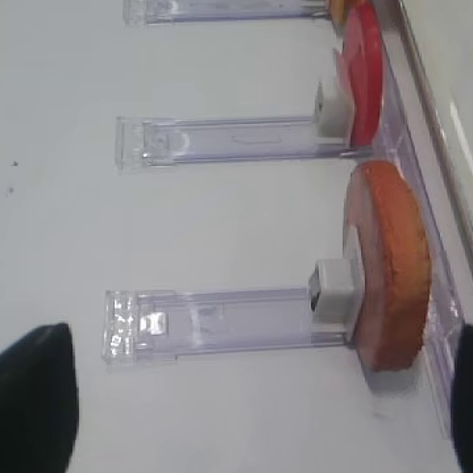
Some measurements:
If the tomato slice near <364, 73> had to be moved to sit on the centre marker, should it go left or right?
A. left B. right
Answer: A. left
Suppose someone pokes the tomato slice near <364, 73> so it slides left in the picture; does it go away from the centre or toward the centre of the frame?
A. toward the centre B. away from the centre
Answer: A. toward the centre
